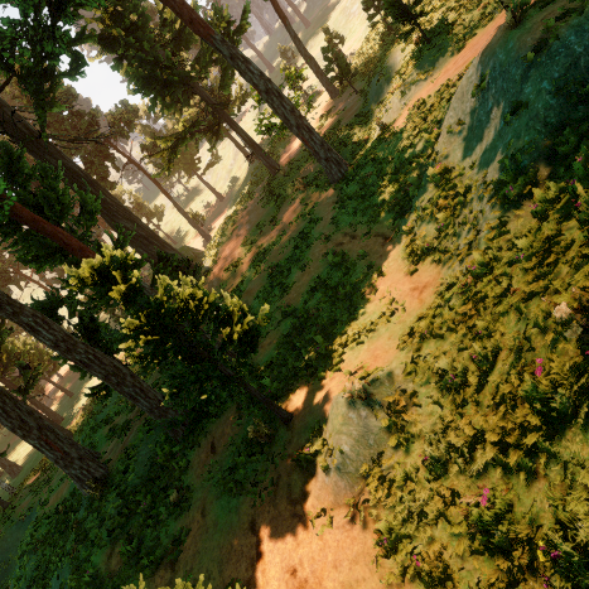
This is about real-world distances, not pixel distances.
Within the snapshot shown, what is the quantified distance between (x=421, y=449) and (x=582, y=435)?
3068 mm

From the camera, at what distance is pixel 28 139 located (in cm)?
2131

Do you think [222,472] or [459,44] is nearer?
[222,472]

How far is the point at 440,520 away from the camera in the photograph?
6196mm

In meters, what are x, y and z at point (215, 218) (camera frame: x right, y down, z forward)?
(-10.43, -9.80, 51.89)

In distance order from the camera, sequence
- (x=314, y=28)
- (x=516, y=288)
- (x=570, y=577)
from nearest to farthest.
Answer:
1. (x=570, y=577)
2. (x=516, y=288)
3. (x=314, y=28)

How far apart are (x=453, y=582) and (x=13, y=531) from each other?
2613 centimetres

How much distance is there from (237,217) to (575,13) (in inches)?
967

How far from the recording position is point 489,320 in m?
7.03

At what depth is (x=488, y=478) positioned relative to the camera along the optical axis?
19.3 ft

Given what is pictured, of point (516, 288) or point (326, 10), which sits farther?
point (326, 10)

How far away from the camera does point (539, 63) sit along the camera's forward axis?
27.1 ft

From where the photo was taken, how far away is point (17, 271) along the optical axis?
46453mm

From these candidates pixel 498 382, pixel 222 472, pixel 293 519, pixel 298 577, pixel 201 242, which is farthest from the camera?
pixel 201 242

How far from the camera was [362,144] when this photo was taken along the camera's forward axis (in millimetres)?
21696

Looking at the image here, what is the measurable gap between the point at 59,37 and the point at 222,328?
50.7 feet

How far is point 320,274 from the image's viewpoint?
1517cm

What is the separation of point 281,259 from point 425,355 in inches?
475

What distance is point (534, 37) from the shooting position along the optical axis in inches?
337

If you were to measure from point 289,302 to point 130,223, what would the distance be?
14.1 metres

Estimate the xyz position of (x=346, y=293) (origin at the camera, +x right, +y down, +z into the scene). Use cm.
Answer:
(157, -4, 1265)

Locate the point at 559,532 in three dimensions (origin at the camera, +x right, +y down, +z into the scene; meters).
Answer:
(2.69, 2.43, 4.24)

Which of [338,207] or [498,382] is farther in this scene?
[338,207]
